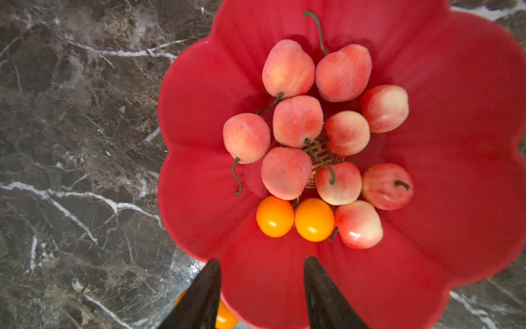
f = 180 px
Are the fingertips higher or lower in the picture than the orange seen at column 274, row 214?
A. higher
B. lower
B
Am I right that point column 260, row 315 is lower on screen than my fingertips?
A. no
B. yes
B
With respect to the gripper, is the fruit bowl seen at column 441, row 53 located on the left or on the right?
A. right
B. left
A
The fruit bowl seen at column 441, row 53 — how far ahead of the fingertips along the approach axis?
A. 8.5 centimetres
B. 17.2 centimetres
A
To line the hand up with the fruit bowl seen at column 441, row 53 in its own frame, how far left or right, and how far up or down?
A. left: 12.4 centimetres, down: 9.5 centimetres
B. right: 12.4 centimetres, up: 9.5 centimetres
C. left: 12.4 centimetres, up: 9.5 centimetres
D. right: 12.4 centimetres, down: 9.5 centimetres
B
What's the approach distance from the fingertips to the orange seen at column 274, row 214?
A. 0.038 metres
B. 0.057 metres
B
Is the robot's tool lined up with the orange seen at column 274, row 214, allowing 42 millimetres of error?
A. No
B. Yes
B
